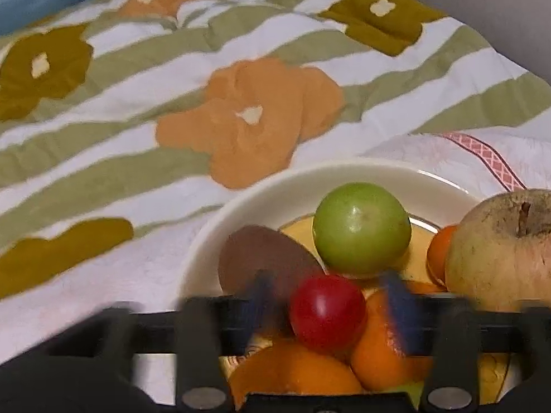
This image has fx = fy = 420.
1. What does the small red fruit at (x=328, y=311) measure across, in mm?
I'd say 33 mm.
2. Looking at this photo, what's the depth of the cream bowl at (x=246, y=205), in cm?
23.0 cm, roughly.
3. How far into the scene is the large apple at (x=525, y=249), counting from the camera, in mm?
144 mm, roughly.
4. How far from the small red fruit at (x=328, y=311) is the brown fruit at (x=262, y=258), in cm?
About 5.6 cm apart.
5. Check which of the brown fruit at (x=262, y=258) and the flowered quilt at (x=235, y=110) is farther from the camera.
It's the flowered quilt.
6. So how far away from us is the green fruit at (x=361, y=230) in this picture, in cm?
Somewhere near 20.4 cm.
